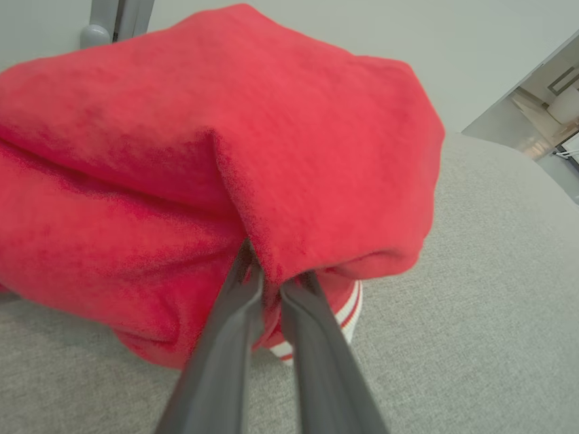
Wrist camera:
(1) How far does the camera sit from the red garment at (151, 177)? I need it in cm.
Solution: 10.6
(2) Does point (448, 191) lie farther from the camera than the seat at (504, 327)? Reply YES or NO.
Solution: YES
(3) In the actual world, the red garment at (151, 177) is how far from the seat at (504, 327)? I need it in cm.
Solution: 29.9
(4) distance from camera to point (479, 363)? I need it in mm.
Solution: 239
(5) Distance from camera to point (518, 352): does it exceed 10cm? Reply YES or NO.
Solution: YES
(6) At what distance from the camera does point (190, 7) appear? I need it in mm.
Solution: 470
